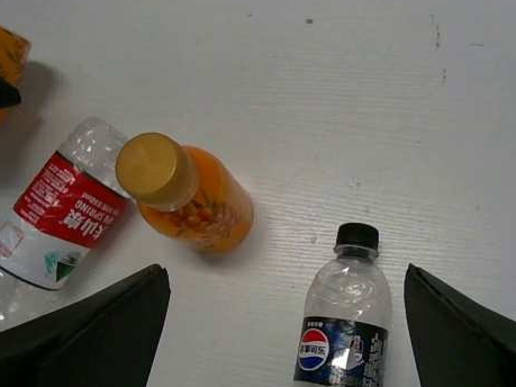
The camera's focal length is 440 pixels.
### Suppose the red label near (64, 204) leans over sideways onto the blue label near (342, 353). Which side of the red label near (64, 204) should be propped, left or right, camera's view? Format: JSON
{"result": "right"}

### From the camera's perspective, is 'to the left of the blue label near (342, 353)' a wrong description of where the orange bottle near (187, 196) is? Format: JSON
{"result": "no"}

### If the arm adds an item to the right end of the row formed by the red label near (64, 204) and the orange bottle near (187, 196), which one does it go next to, the orange bottle near (187, 196) or the red label near (64, 204)? Format: JSON
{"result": "the orange bottle"}

### Scanning the photo from top to bottom, which of the red label near (64, 204) or the blue label near (342, 353) would you reach last? Format: JSON
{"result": "the blue label"}

